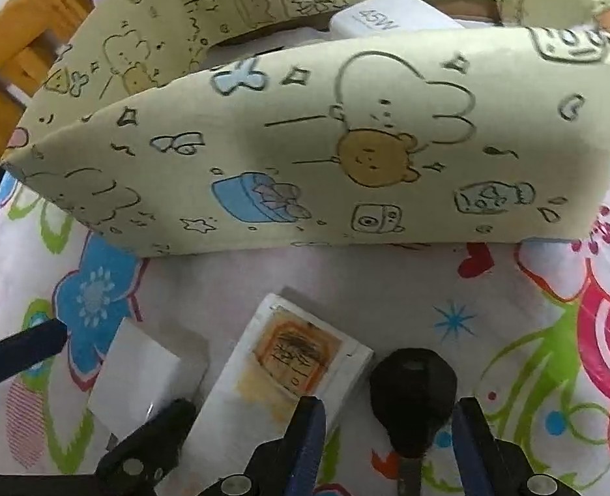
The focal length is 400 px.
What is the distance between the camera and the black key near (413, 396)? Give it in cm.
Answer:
Estimated at 12.3 centimetres.
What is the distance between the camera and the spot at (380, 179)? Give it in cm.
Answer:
Estimated at 10.6 centimetres.
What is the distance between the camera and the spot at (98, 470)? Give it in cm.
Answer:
Estimated at 10.4 centimetres.
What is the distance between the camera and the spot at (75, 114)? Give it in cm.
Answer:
Estimated at 14.3 centimetres.
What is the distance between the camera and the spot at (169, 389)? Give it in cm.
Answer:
Estimated at 14.1 centimetres.
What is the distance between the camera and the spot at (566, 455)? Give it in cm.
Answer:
Estimated at 10.6 centimetres.
